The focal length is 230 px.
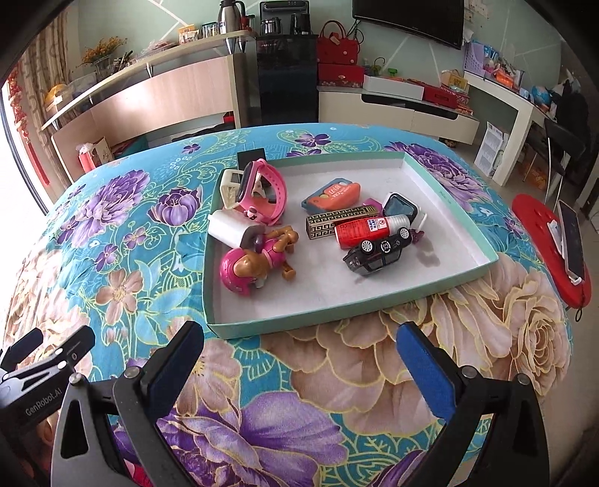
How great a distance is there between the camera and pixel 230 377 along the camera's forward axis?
15.6 centimetres

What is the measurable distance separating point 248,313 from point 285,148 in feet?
1.008

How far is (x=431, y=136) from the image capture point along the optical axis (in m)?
1.317

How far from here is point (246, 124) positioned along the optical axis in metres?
1.097

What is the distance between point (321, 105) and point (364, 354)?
1.377 m

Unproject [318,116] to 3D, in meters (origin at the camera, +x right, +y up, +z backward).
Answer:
(0.117, 0.850, -1.191)

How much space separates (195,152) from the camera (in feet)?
1.268

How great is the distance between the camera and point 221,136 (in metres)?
0.421

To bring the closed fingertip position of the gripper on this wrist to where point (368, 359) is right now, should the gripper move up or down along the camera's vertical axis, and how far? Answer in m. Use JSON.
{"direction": "down", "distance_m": 0.043}

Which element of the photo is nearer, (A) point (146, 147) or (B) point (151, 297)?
(B) point (151, 297)

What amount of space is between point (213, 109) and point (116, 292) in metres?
1.461

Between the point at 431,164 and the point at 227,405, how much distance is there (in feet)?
1.509

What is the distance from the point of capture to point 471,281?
196 millimetres

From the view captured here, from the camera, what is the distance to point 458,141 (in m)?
1.455

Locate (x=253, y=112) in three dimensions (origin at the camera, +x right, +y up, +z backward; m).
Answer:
(-0.310, 0.999, -1.338)

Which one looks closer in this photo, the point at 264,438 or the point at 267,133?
the point at 264,438

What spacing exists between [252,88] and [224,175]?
150.0cm

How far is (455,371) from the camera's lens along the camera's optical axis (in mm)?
61

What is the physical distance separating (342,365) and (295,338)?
0.144 feet

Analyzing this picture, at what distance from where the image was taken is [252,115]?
4.342 ft

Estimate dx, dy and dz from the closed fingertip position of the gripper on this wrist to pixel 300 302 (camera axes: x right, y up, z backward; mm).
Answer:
(1, -2, -67)

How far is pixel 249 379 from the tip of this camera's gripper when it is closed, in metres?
0.073

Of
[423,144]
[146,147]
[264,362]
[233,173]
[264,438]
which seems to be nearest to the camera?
[264,438]

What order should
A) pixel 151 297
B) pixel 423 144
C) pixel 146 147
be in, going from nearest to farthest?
pixel 151 297, pixel 423 144, pixel 146 147

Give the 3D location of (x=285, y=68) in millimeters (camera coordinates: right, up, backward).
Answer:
(-72, 1014, -923)

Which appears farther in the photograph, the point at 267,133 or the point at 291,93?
the point at 291,93

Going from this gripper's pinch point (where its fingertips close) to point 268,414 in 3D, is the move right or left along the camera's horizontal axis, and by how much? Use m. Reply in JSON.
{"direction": "left", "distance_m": 0.023}
